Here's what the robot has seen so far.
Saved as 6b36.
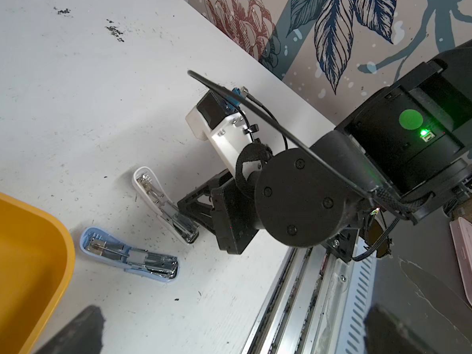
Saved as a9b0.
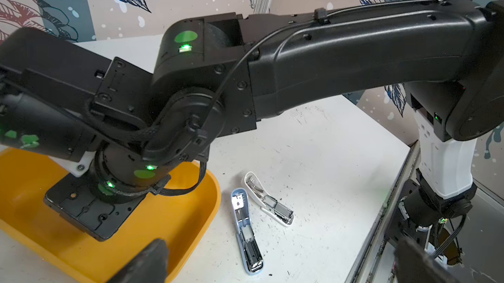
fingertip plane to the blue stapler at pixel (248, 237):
171 mm
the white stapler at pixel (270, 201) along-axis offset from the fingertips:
235 mm
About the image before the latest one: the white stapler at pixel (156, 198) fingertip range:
283 mm
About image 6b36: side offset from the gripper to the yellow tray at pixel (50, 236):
Left: 166 mm
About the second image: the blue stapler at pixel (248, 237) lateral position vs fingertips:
Left: 44 mm
